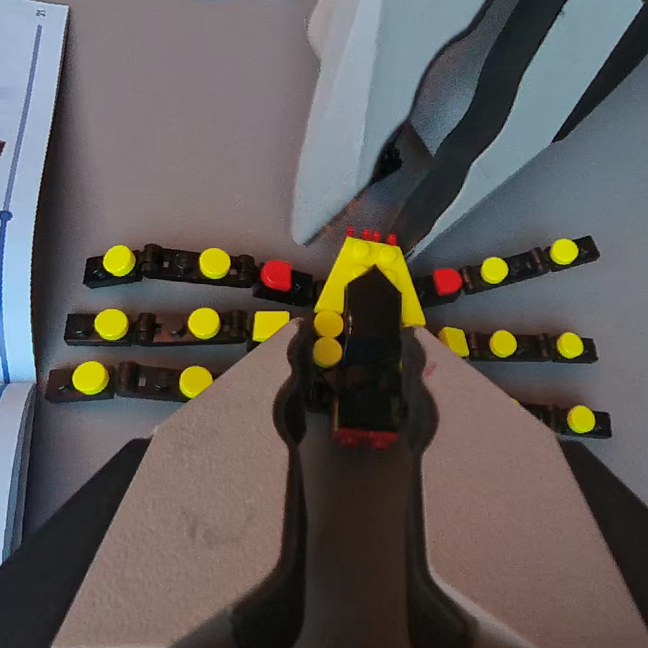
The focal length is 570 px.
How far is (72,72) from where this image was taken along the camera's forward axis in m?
0.193

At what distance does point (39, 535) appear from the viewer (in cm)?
7.8

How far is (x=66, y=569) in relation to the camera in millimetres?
72

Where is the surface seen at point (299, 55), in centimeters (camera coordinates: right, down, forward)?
(-0.7, -9.6, 22.1)

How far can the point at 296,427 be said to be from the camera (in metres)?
0.110

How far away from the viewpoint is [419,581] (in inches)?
2.72

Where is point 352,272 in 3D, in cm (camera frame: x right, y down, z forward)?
(0.8, -1.2, 15.5)

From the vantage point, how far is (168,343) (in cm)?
15.0

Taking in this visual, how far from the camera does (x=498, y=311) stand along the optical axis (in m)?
0.192

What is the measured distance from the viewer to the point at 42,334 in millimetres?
155

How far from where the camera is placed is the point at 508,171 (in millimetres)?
168
